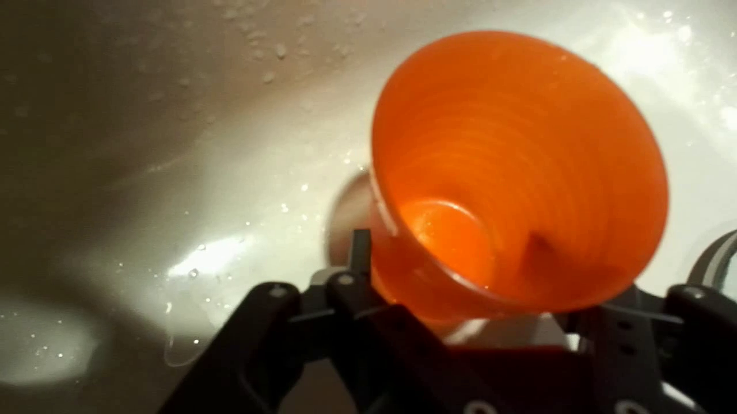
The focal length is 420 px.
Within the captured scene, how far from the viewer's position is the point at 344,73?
19.1 centimetres

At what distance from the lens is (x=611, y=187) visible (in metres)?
0.11

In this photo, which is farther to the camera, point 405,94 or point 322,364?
point 322,364

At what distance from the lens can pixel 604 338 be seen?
9.0 centimetres

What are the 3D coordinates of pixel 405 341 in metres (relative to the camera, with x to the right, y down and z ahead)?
(0.007, 0.028, 0.089)

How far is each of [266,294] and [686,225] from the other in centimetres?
21.3

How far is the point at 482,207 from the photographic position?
0.548 feet

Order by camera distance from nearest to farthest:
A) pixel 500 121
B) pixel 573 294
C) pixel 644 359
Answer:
pixel 644 359, pixel 573 294, pixel 500 121

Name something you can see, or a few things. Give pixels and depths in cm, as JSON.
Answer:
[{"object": "orange cup", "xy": [519, 132], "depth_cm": 13.0}]

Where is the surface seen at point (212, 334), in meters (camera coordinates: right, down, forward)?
(-0.057, 0.045, 0.150)

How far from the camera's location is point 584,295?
102 millimetres

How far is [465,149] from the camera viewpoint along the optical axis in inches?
5.74

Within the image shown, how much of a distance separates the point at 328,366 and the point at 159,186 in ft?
0.31

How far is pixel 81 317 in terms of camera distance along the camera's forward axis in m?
0.14

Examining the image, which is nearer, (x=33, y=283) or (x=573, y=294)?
(x=573, y=294)

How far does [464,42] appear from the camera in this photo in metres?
0.11

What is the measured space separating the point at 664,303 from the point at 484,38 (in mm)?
88
